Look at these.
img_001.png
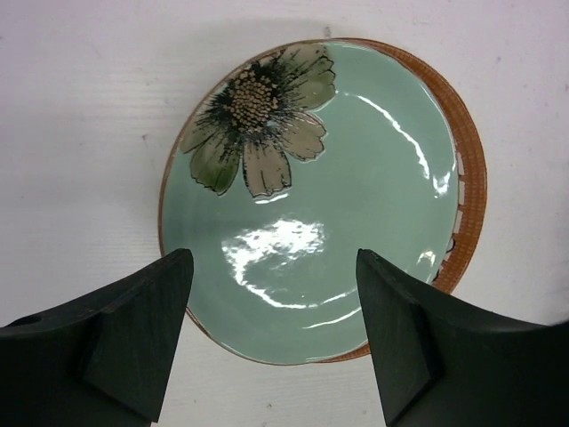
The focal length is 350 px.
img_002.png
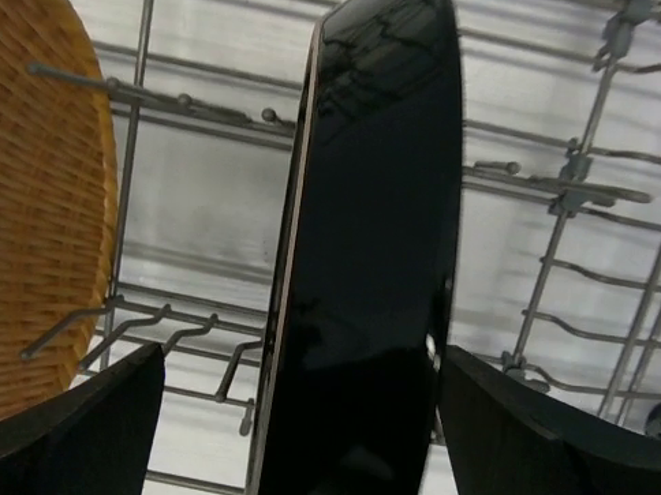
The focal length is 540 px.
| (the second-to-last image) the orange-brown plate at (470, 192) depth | 23.8 cm |
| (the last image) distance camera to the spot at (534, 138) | 28.9 cm |
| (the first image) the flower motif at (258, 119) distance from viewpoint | 18.9 cm |
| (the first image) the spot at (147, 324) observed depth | 10.3 cm |
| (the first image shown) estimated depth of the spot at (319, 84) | 19.4 cm |
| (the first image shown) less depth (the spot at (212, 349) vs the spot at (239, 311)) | the spot at (239, 311) |
